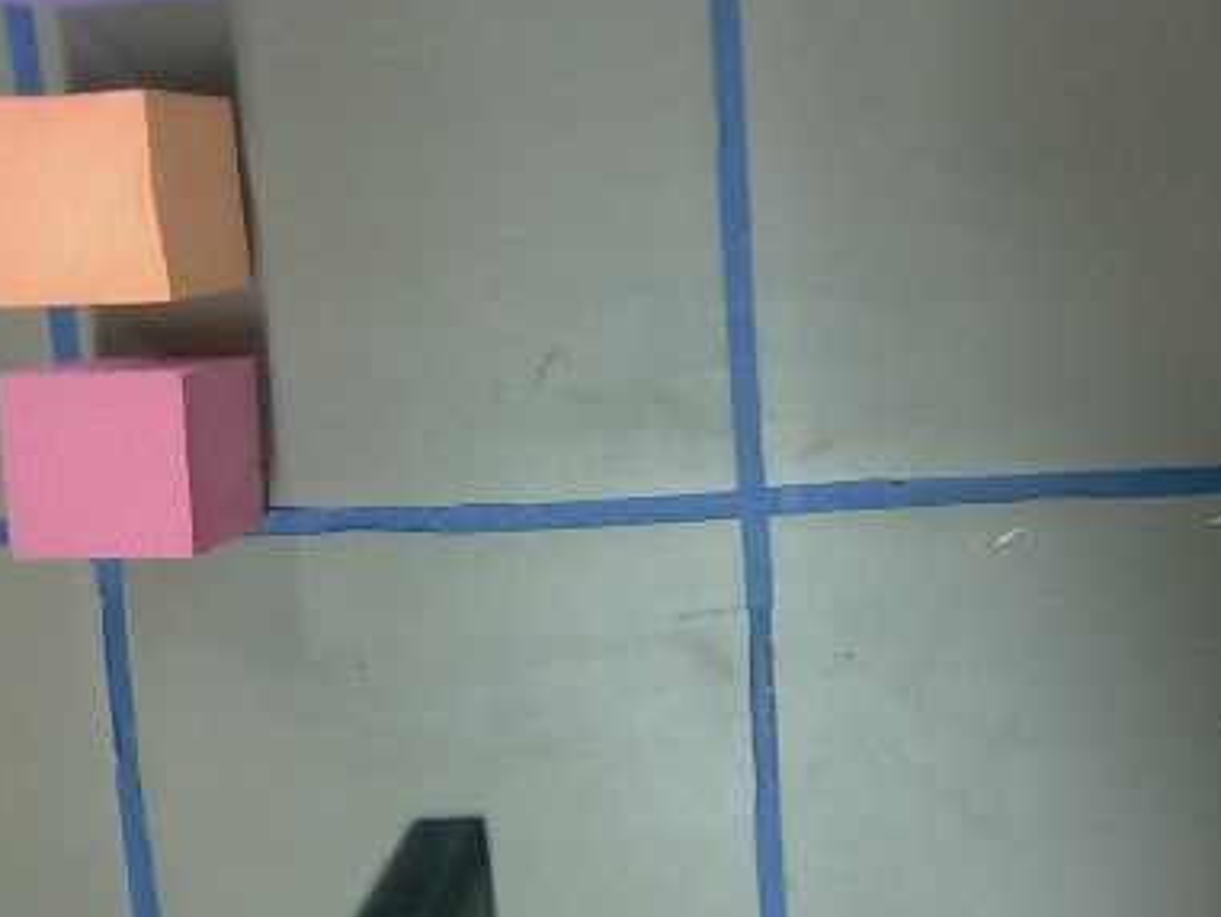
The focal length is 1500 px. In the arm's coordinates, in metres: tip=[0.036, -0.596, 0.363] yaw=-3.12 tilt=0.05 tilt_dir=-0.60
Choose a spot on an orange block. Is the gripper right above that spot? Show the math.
Orange block: at (107, 193)
Spot straight below the gripper: (935, 403)
Error right in the image ≈ -0.249 m
Error up in the image ≈ 0.074 m
Image right, in the arm's axes = (cos(yaw), sin(yaw)) = (cos(-3.12), sin(-3.12)) = (-1.000, -0.022)
Image up, in the arm's axes = (-sin(yaw), cos(yaw)) = (0.022, -1.000)
Move = error right * image right + error up * image up = -0.249 * (-1.000, -0.022) + 0.074 * (0.022, -1.000) = (0.251, -0.069) m
New position = tip + move = (0.036, -0.596) + (0.251, -0.069) = (0.287, -0.665) m
Length of the move = sqrt(0.251^2 + (-0.069)^2) = 0.260 m
Lined up (within 0.02 m)? 0.260 >= 0.02, so no
